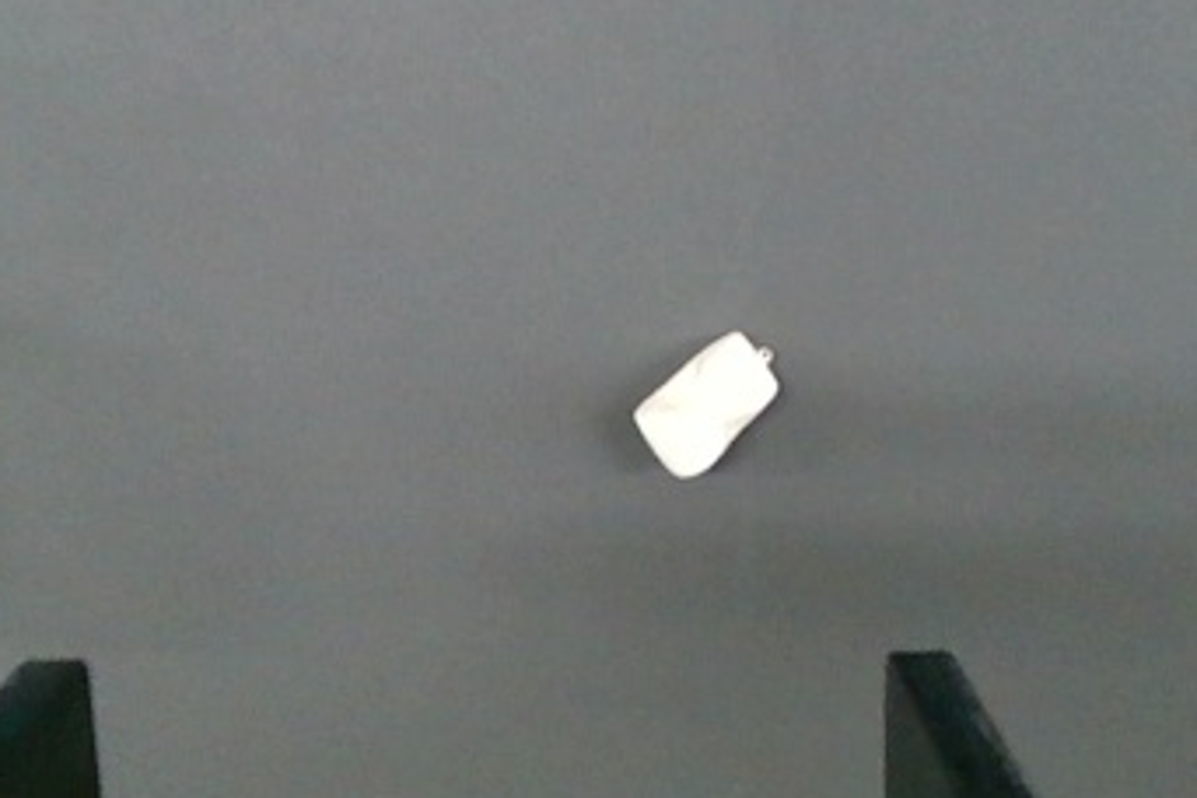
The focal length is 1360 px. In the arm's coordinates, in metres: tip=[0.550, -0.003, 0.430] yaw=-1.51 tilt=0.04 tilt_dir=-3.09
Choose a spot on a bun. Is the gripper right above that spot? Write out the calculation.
Bun: at (712, 407)
Spot straight below the gripper: (559, 247)
Offset right in the picture ≈ 0.064 m
Offset up in the picture ≈ -0.067 m
Picture right, in the arm's axes = (cos(yaw), sin(yaw)) = (cos(-1.51), sin(-1.51)) = (0.061, -0.998)
Picture up, in the arm's axes = (-sin(yaw), cos(yaw)) = (0.998, 0.061)
Move = offset right × picture right + offset up × picture up = 0.064 × (0.061, -0.998) + (-0.067) × (0.998, 0.061) = (-0.063, -0.068) m
New position = tip + move = (0.550, -0.003) + (-0.063, -0.068) = (0.487, -0.071) m
Length of the move = √((-0.063)² + (-0.068)²) = 0.093 m
Lined up (within 0.02 m)? 0.093 ≥ 0.02, so no
